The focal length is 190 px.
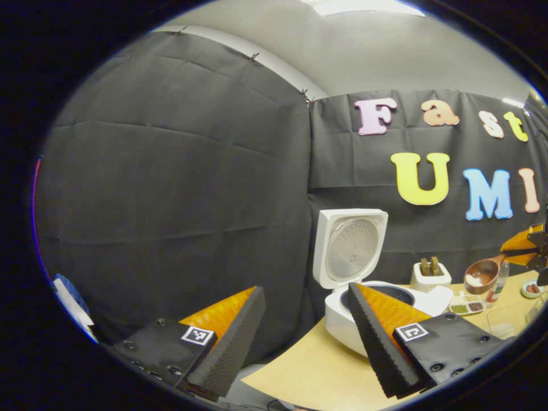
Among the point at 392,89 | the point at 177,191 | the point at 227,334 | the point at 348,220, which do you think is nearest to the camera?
the point at 227,334

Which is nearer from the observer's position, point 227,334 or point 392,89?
point 227,334

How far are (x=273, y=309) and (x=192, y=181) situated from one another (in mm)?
788

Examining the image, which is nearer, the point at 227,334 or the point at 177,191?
the point at 227,334

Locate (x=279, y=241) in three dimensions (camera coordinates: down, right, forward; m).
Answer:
(0.208, 0.027, 0.905)

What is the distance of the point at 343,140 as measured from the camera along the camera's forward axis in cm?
95.9

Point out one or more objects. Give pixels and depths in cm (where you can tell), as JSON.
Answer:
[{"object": "pot", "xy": [398, 294]}, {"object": "chopstick holder", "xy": [431, 276], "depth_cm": 37.5}, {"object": "wooden spoon", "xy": [483, 274]}, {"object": "bench", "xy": [306, 371]}]

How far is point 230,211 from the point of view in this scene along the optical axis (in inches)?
28.10

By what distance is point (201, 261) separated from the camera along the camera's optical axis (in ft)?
1.983

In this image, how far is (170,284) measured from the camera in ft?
1.648

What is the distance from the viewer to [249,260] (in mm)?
761

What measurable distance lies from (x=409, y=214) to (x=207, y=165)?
912 millimetres

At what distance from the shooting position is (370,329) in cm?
7.1

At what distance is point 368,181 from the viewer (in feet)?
2.753

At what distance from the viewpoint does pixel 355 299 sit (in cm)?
11.1

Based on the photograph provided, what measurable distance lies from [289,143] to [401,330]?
1.059 metres

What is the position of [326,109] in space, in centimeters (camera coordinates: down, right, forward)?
(-76.1, 33.5, 106.2)

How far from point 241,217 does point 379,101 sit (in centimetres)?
107.6
